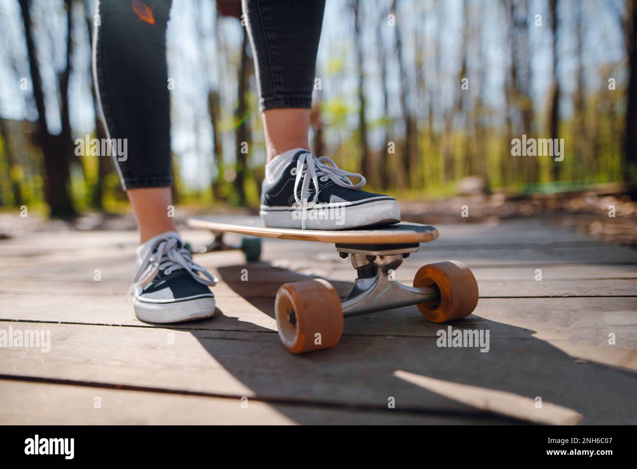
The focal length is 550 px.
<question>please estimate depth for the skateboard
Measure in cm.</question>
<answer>~68.5 centimeters</answer>
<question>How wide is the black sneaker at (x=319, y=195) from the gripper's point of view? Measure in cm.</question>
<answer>~9.8 centimeters</answer>
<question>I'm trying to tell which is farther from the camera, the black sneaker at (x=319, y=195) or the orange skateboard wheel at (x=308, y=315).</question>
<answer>the black sneaker</answer>
